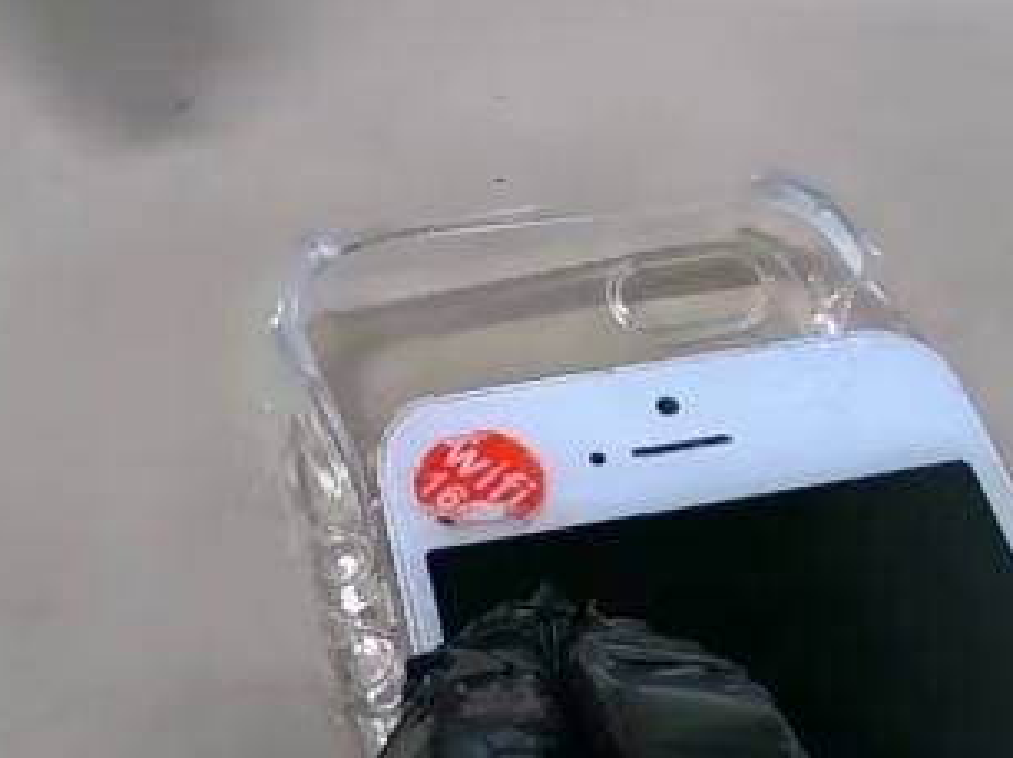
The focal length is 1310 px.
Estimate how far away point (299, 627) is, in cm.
10.4
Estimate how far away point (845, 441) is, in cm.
10.9
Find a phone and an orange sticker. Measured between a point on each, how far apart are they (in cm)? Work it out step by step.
Phone: at (799, 504), depth ≈ 10.8 cm
Orange sticker: at (481, 474), depth ≈ 10.5 cm
Offset across the image ≈ 2.6 cm
Depth offset = 10.8 − 10.5 = 0.3 cm
Total distance = √(offset across the image² + depth offset²) = √(2.6² + 0.3²) = 2.6 cm
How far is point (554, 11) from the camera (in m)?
0.13
